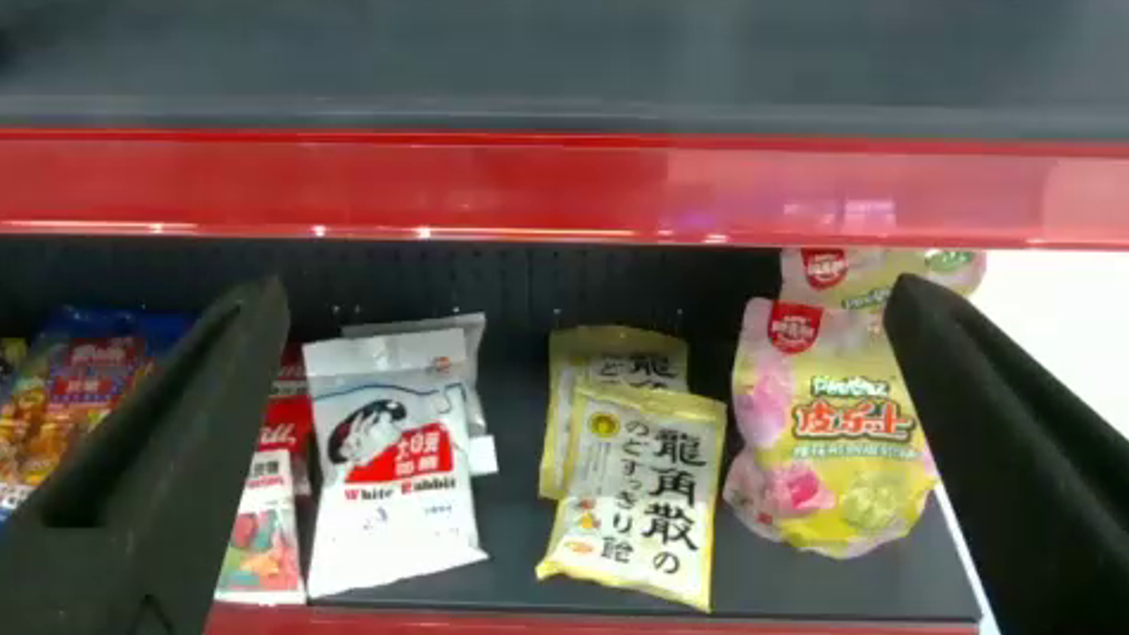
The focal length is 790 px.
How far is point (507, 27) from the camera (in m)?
0.342
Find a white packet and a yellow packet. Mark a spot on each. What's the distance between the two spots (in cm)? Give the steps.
White packet: pixel (388, 483), depth: about 63.6 cm
Yellow packet: pixel (633, 493), depth: about 63.8 cm
Difference in the image plane: about 19.8 cm
Depth difference = 63.8 - 63.6 = 0.2 cm
Distance = sqrt(difference in the image plane^2 + depth difference^2) = sqrt(19.8^2 + 0.2^2) = 19.8 cm
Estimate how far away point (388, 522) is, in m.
0.621
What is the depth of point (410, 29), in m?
0.342
